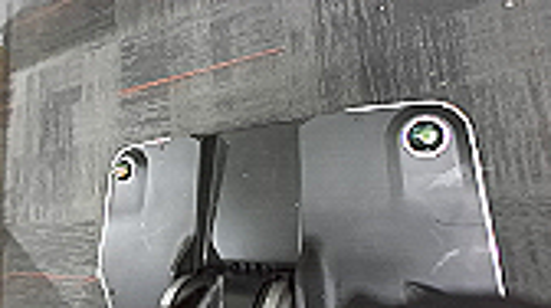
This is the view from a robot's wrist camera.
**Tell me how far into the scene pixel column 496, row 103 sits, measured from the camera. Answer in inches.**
about 22.7 in

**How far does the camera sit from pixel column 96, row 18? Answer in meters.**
about 1.077 m

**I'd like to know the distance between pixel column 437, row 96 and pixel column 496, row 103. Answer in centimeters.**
about 10.7 cm

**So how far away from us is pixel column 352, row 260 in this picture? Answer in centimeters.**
about 38.6 cm

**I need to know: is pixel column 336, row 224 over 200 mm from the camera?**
yes

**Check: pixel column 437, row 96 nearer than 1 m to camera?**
yes

